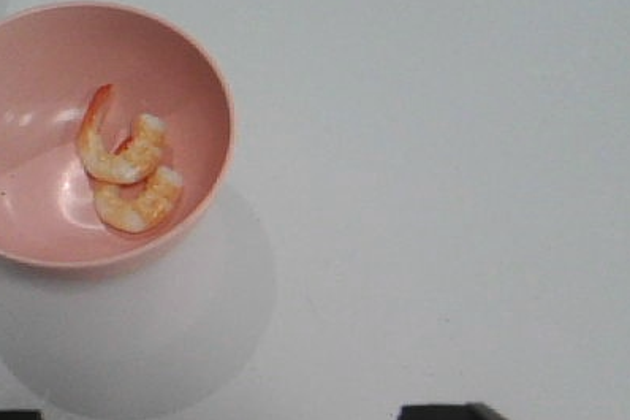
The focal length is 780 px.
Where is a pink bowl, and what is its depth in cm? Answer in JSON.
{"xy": [7, 100], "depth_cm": 36.6}
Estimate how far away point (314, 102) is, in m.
0.410
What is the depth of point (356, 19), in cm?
43.5
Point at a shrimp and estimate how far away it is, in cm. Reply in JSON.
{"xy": [140, 214], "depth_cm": 36.0}
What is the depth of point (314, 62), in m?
0.421
